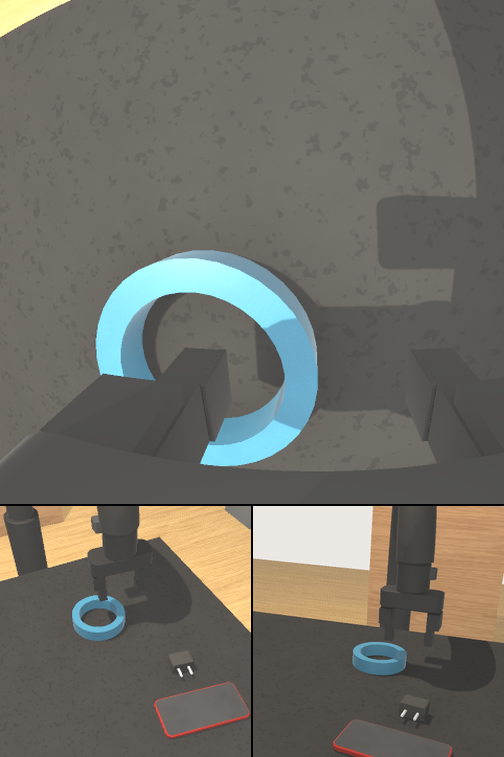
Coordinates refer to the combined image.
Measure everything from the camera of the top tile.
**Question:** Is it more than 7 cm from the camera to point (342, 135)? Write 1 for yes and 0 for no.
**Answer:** 1

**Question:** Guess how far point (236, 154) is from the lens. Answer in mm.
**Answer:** 156 mm

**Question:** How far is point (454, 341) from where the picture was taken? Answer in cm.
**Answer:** 15.1 cm

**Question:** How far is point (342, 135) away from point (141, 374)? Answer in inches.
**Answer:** 5.9 in

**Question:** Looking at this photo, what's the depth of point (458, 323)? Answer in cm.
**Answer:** 14.9 cm

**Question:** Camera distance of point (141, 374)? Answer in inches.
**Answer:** 6.7 in

